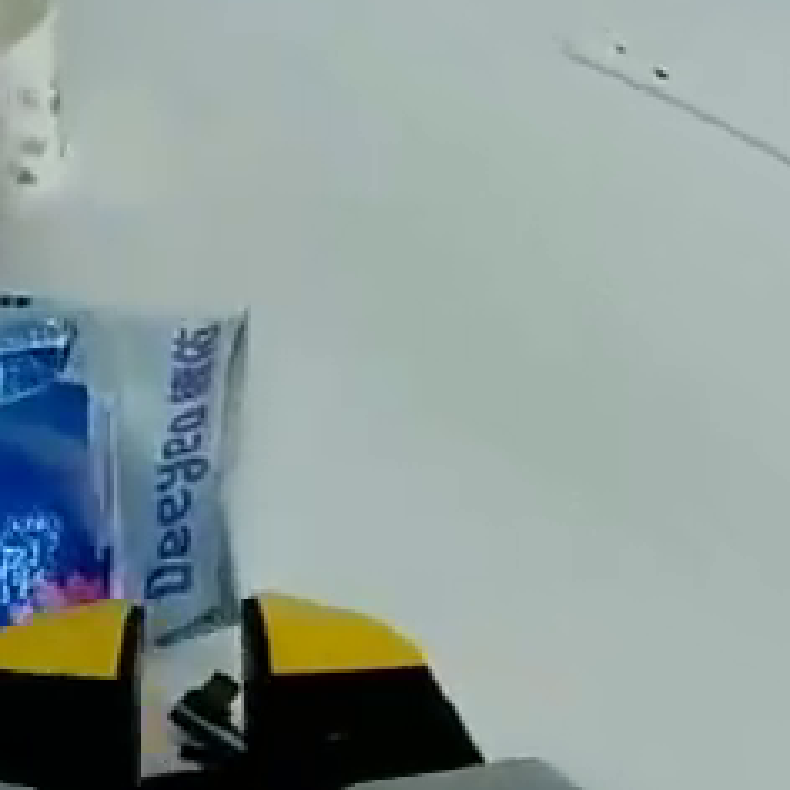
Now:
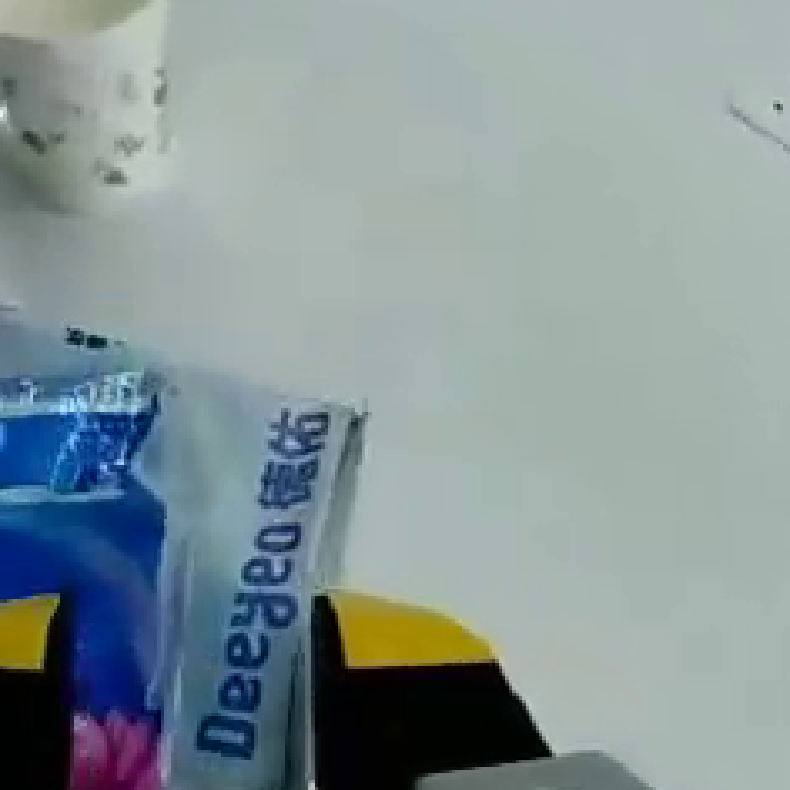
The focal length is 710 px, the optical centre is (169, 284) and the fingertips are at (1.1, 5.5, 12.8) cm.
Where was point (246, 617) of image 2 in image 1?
[169, 482]
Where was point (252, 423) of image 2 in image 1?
[157, 342]
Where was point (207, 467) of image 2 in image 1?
[123, 378]
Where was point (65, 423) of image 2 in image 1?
[4, 360]
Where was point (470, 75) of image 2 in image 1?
[330, 63]
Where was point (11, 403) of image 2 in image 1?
out of view
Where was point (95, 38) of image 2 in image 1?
out of view
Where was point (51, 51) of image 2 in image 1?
out of view
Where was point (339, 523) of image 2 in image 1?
[235, 402]
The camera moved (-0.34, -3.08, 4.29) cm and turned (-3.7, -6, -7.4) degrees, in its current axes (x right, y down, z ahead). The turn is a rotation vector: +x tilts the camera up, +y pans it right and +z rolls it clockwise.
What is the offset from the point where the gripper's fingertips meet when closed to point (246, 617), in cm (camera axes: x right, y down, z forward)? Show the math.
Match in image 1: (169, 482)
Lens distortion: too large to triangulate
Depth by eye ≈ 14.1 cm
Right of the camera ≈ 1.6 cm
Down from the camera ≈ 7.2 cm
Offset = (right, down, depth) − fingertips = (1.6, 7.2, 14.1) − (1.1, 5.5, 12.8) = (0.5, 1.7, 1.3) cm
Would closing now pinch that exact spot? maybe
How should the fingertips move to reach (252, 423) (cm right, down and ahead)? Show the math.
Match in image 1: (157, 342)
Lens distortion: small
With the camera's turn undone = (157, 342) rotated by (3.7, 6, 7.4) degrees = (227, 299)
Parallax in y = 299 − 423 = -124 px
Pixels from centre = 299 − 284 = 15 px
Depth = (focal length × move down − pixels from centre × move ahead) ÷ parallax = (710 × (-3.08) − 15 × 4.29) ÷ (-124) = (-2186.8 − 64.35) ÷ (-124) = -2251.15 ÷ (-124) = 18.2 cm
Right of the camera = (x − centre x) × depth ÷ focal length = (252 − 169) × 18.2 ÷ 710 = 2.1 cm
Down from the camera = (y − centre y) × depth ÷ focal length = (423 − 284) × 18.2 ÷ 710 = 3.6 cm
Offset = (right, down, depth) − fingertips = (2.1, 3.6, 18.2) − (1.1, 5.5, 12.8) = (1.0, -1.9, 5.4) cm
Would closing now pinch that exact spot? no
